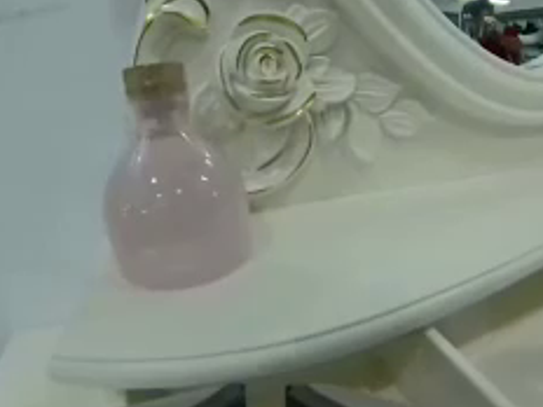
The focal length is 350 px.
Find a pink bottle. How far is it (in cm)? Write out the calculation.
Pixel: (176, 199)
Edges: (109, 181), (237, 169)
Span in pixels = √((237 - 109)² + (181 - 169)²) = 129 px
True span ≈ 6.6 cm
Distance = focal length × true span / span in pixels = 350 × 6.6 / 129 = 17.9 cm
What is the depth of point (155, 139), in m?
0.16
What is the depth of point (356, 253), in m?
0.18
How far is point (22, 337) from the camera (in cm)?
26.7
